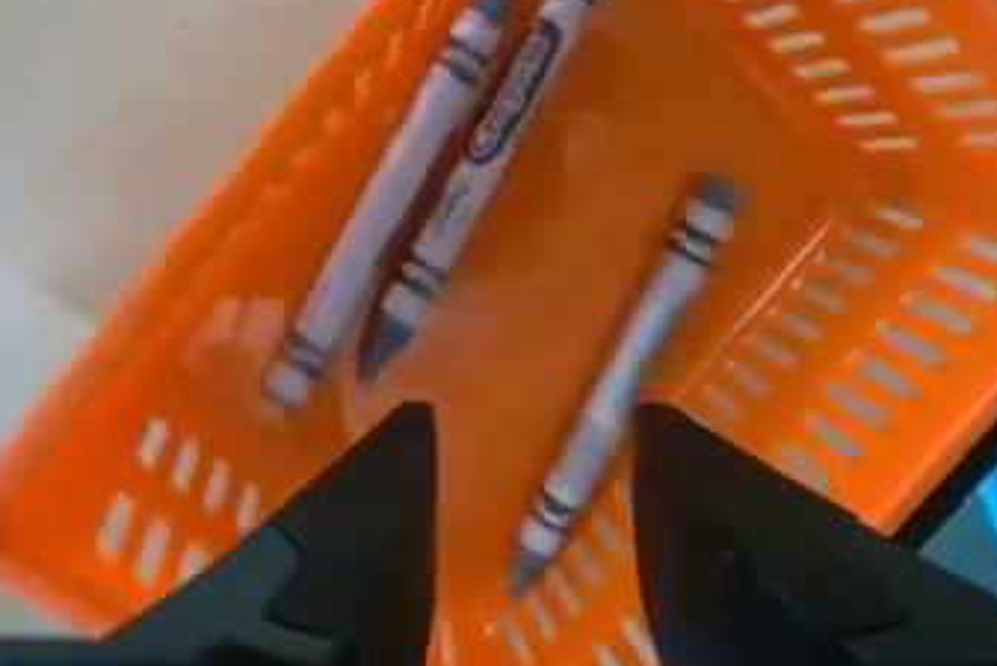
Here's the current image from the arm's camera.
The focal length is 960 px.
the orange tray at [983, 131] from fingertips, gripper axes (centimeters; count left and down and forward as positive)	[-8, -3, +6]
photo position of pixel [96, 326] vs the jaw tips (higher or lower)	higher
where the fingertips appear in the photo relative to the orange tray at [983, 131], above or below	below
